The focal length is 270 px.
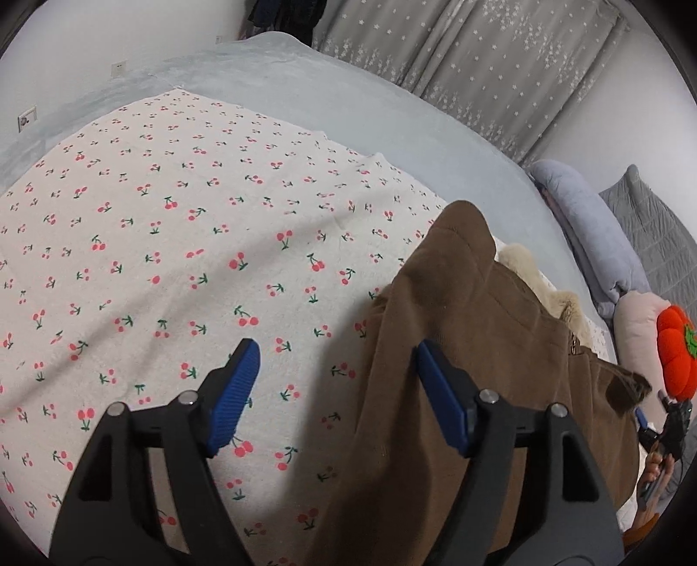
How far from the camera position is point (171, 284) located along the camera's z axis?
0.521 ft

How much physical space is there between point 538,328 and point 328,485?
0.767 ft

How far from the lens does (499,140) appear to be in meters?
1.736

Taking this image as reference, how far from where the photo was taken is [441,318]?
151 mm

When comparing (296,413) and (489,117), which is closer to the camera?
(296,413)

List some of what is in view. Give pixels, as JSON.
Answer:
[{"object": "orange pumpkin plush", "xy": [678, 353]}, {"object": "pale blue blanket", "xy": [349, 109]}]

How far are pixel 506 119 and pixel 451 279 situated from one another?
2.338 metres

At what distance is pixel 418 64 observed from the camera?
1456 millimetres

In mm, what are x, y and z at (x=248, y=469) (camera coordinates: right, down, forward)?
(-52, 111, 120)

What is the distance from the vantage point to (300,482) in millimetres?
124

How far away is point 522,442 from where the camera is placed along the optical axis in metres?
0.062

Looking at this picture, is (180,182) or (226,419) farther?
(180,182)

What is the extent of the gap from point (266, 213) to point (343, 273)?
0.084 meters

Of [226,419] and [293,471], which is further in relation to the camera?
[293,471]

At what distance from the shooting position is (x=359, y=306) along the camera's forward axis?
0.206m

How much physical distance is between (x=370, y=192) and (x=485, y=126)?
2.158 meters

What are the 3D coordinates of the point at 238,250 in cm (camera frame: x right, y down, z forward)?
(-7.5, -2.1, 19.3)

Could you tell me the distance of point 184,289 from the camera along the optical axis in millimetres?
161
